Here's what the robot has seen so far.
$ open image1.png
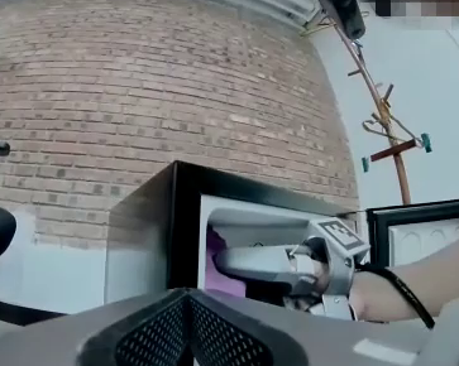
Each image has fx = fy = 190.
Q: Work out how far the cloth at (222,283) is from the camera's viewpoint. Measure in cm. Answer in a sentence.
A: The z-distance from the camera to the cloth at (222,283) is 17.4 cm.
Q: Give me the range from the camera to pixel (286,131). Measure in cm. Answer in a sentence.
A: The z-distance from the camera to pixel (286,131) is 119.9 cm.
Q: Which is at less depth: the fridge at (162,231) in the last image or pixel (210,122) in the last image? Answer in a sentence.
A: Comparing the fridge at (162,231) in the last image and pixel (210,122) in the last image, the smaller distance from the camera belongs to the fridge at (162,231) in the last image.
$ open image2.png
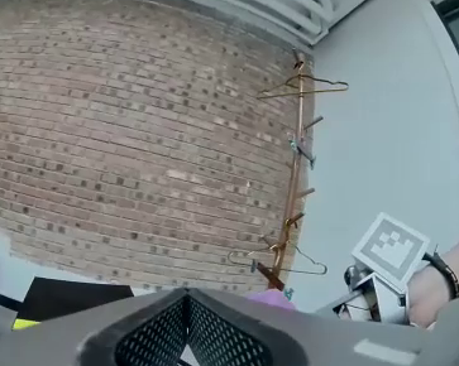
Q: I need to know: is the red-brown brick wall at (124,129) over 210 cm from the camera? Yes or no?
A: no
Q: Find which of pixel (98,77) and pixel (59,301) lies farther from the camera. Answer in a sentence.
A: In terms of distance to the camera, between pixel (98,77) and pixel (59,301) the larger belongs to pixel (98,77).
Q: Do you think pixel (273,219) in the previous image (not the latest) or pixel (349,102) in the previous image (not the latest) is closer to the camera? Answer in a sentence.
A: Of the two, pixel (273,219) in the previous image (not the latest) and pixel (349,102) in the previous image (not the latest), the one nearest the camera is pixel (273,219) in the previous image (not the latest).
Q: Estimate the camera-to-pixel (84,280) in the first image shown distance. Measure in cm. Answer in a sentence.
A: Measured from the camera, pixel (84,280) in the first image shown is 54.0 cm away.
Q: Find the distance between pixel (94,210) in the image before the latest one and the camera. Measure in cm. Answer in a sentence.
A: Pixel (94,210) in the image before the latest one is at a depth of 64.6 cm.
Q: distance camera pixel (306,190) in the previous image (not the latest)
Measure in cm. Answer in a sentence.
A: Pixel (306,190) in the previous image (not the latest) lies at roughly 114.5 cm from the camera.
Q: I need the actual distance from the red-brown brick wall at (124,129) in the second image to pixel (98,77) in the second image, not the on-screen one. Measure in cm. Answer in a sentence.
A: The straight-line distance between the red-brown brick wall at (124,129) in the second image and pixel (98,77) in the second image is 39.7 cm.
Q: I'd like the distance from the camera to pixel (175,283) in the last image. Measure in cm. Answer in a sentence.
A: Pixel (175,283) in the last image sits 104.3 cm from the camera.
